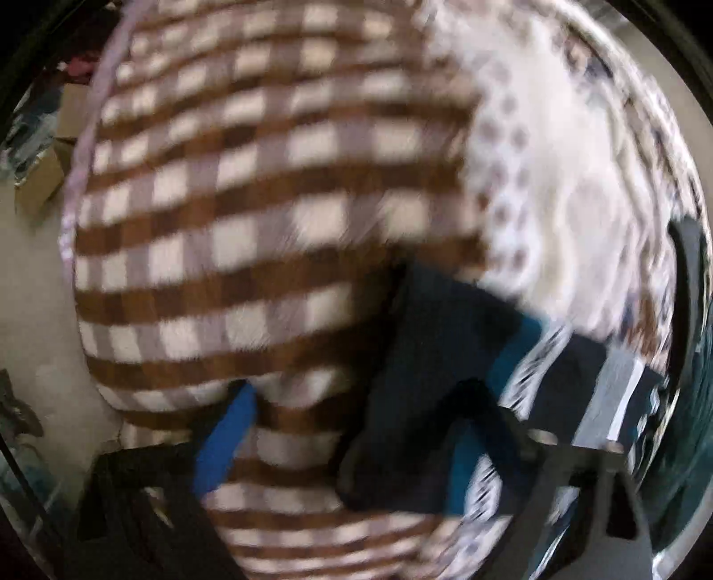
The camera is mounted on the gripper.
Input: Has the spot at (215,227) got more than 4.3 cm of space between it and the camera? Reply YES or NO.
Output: YES
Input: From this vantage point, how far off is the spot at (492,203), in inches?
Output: Approximately 4.4 in.
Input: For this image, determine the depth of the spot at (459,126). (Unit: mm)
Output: About 107 mm.
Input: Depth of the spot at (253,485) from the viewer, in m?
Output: Maybe 0.102 m.
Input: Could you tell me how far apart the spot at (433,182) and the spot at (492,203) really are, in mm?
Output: My estimate is 32 mm.
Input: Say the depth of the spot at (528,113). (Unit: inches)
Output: About 4.4 in from the camera.
